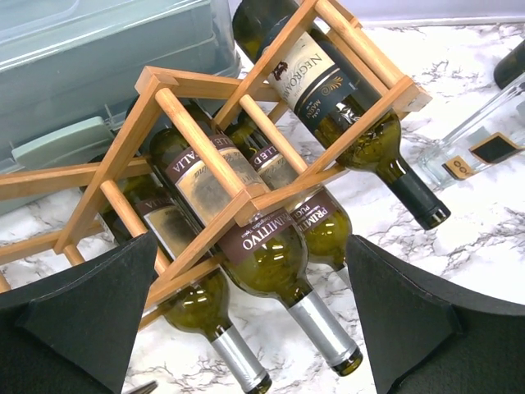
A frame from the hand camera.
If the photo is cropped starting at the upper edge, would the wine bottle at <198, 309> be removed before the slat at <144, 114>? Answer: no
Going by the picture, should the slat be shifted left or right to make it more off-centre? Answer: left
